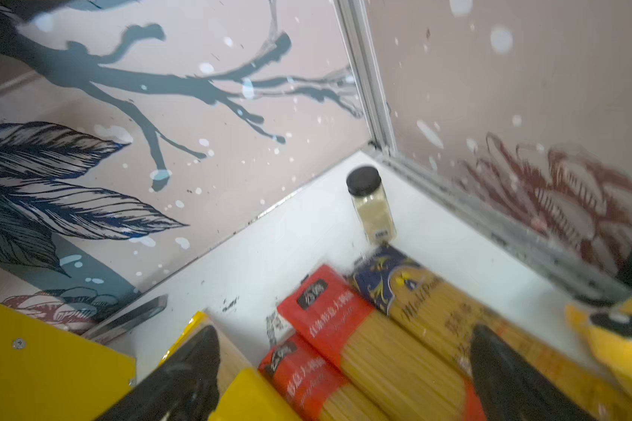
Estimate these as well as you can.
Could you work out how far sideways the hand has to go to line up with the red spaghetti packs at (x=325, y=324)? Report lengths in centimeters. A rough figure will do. 2 cm left
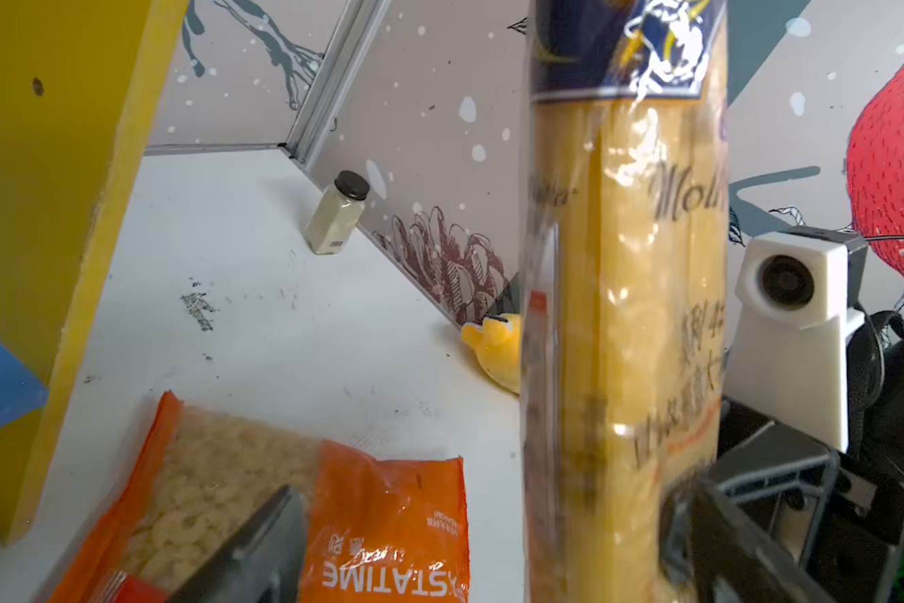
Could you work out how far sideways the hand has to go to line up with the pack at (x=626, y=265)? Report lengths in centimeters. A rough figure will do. 3 cm right
